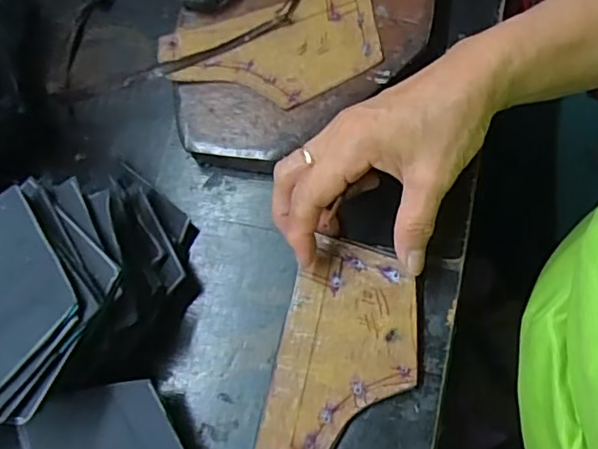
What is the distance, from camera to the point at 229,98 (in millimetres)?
399

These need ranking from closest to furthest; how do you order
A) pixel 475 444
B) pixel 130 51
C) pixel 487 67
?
pixel 487 67, pixel 130 51, pixel 475 444

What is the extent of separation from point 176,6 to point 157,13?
16 mm

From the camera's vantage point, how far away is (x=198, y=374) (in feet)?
1.161

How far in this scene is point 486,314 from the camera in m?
0.906

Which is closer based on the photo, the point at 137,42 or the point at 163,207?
the point at 163,207

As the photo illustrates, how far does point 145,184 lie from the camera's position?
391 mm

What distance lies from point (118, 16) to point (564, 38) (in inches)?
12.78

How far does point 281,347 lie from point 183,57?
205mm

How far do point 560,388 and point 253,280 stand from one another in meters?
0.205

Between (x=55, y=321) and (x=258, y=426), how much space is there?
121mm

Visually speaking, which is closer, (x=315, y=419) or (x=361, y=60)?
(x=315, y=419)

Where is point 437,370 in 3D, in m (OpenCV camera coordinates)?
(0.081, 0.085, 0.327)

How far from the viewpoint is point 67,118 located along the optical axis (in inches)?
17.11

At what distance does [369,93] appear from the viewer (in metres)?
0.381

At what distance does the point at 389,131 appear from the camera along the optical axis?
1.001ft

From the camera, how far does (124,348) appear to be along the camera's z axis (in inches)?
14.02

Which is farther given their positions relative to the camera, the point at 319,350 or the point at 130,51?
the point at 130,51

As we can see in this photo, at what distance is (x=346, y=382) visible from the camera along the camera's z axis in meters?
0.330

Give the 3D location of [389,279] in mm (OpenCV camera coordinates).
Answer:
(55, 33, 344)

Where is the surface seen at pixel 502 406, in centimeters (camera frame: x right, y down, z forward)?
(34.9, 31.4, 95.5)

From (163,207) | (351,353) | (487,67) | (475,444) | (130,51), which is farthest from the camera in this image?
(475,444)
